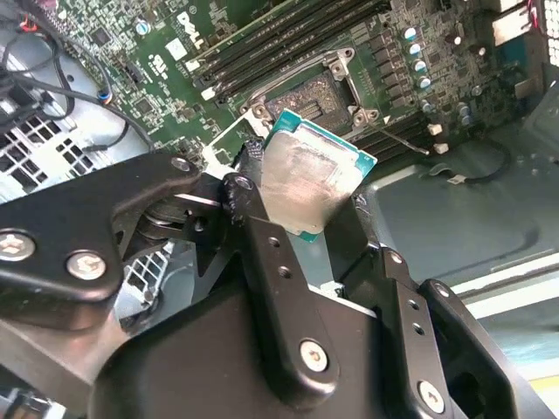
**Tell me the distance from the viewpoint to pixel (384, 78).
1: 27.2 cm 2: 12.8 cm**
1

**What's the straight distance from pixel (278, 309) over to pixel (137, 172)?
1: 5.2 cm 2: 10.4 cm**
1

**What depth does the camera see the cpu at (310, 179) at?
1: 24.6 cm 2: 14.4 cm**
2

